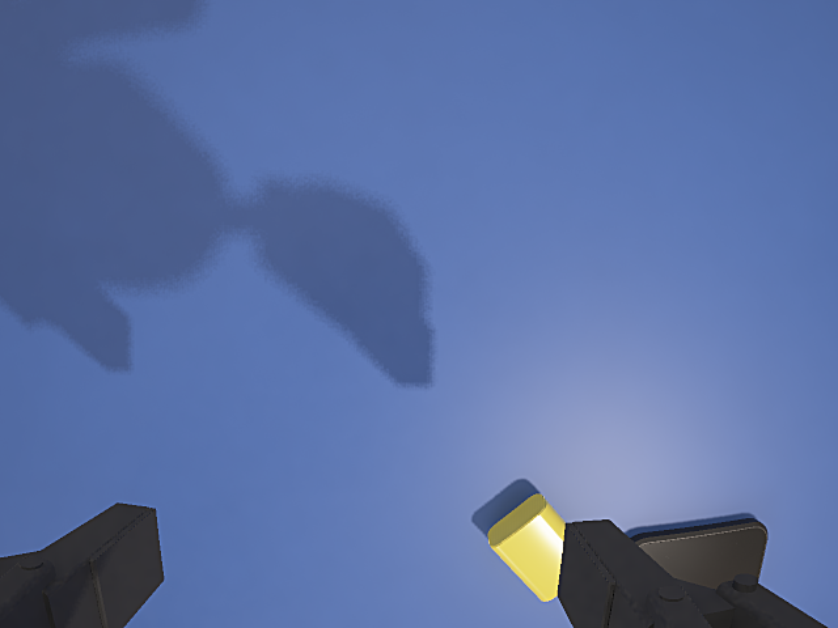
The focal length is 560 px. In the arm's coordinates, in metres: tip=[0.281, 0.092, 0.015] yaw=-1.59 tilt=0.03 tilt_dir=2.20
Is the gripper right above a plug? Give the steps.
Plug: pixel (532, 544)
Spot straight below the gripper: (380, 452)
Gap right in the picture: about 0.057 m
Gap up in the picture: about -0.030 m
Picture right, in the arm's axes = (cos(yaw), sin(yaw)) = (cos(-1.59), sin(-1.59)) = (-0.019, -1.000)
Picture up, in the arm's axes = (-sin(yaw), cos(yaw)) = (1.000, -0.019)
Move = gap right * picture right + gap up * picture up = 0.057 * (-0.019, -1.000) + (-0.030) * (1.000, -0.019) = (-0.031, -0.056) m
Target = tip + move = (0.281, 0.092) + (-0.031, -0.056) = (0.250, 0.036) m
Distance to move = sqrt((-0.031)^2 + (-0.056)^2) = 0.064 m
Lined up (within 0.02 m)? 0.064 >= 0.02, so no
